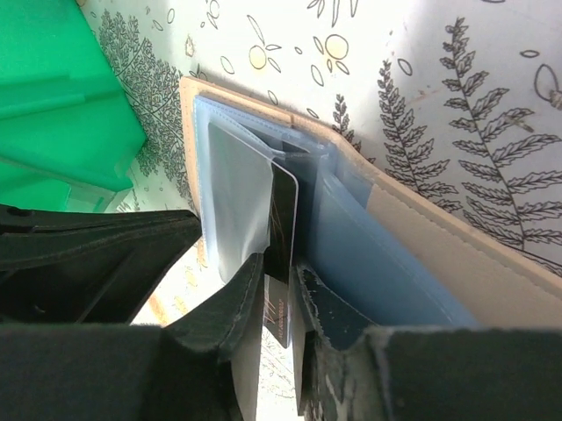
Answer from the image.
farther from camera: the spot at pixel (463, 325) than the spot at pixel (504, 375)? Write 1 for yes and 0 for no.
1
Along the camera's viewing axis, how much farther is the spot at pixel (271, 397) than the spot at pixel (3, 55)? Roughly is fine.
5 centimeters
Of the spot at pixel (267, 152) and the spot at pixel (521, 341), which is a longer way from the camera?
the spot at pixel (267, 152)
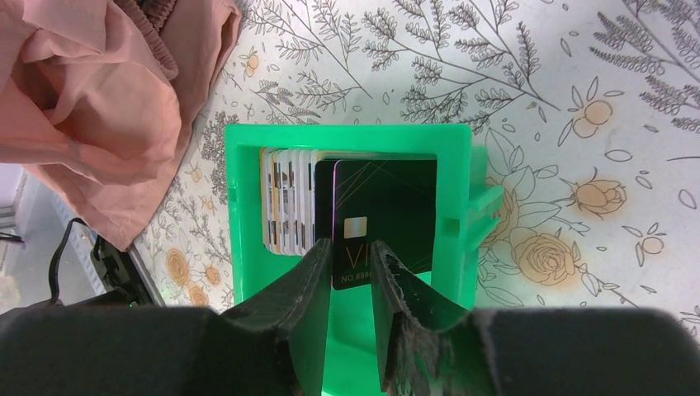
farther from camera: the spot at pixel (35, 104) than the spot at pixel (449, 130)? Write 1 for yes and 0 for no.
1
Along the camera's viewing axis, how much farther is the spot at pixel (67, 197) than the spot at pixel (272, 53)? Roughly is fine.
12 centimeters
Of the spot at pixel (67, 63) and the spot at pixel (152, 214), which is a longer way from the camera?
the spot at pixel (152, 214)
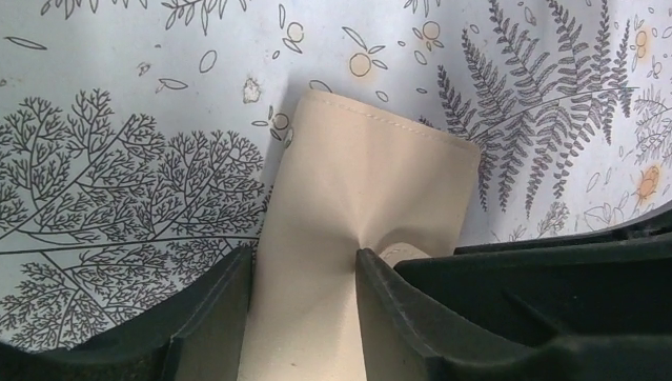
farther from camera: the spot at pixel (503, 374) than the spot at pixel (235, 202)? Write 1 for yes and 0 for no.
0
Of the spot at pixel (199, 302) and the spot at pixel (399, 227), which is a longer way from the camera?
the spot at pixel (399, 227)
